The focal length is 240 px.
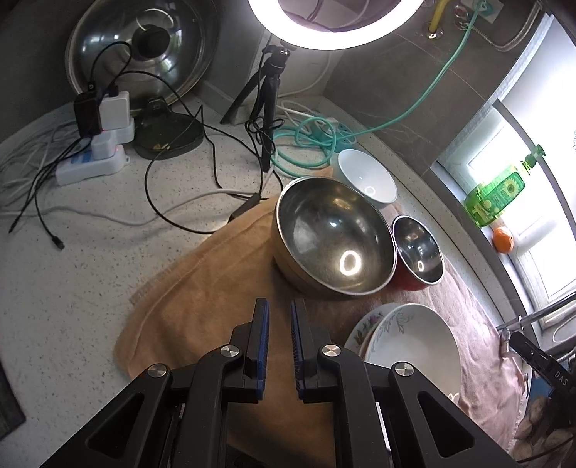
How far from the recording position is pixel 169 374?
61mm

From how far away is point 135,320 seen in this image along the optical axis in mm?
184

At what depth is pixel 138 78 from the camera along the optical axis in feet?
0.99

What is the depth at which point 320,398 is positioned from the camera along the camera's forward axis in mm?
64

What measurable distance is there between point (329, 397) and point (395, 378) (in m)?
0.02

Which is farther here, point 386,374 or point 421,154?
point 421,154

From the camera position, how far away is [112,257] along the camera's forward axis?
0.23 meters

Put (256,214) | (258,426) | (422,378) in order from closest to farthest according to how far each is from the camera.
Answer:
(422,378), (258,426), (256,214)

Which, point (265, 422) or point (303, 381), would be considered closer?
point (303, 381)

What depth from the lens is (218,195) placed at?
33.4 centimetres

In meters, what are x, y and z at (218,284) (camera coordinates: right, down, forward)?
(-0.071, 0.052, 0.234)

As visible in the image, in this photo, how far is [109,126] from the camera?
0.25m

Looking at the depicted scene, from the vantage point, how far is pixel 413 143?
50.2 centimetres

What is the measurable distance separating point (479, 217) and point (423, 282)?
15.24 inches

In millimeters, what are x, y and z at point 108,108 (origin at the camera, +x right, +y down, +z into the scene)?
(-247, -180, 225)

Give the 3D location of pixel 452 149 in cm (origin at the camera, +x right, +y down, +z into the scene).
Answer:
(46.1, -24.1, 51.9)

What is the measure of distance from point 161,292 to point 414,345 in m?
0.31

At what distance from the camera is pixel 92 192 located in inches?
10.17

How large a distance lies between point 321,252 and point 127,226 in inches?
9.72

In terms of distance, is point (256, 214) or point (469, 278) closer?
point (256, 214)

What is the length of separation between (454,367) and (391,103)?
56.5cm

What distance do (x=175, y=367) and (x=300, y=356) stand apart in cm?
17.0

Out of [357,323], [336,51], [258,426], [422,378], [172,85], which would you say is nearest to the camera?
[422,378]
